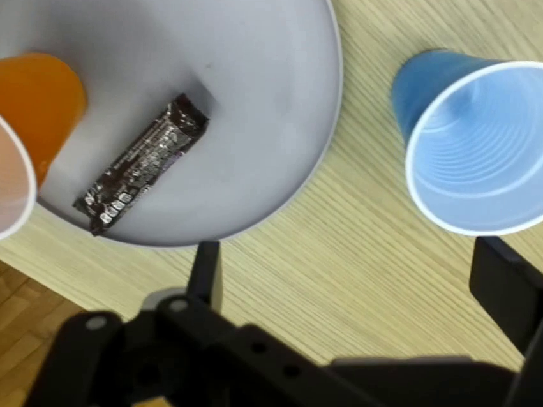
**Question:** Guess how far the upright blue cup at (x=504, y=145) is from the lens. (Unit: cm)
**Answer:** 28.8

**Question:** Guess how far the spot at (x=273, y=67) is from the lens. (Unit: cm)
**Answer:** 32.0

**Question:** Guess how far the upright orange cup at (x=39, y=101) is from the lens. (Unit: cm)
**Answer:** 25.9

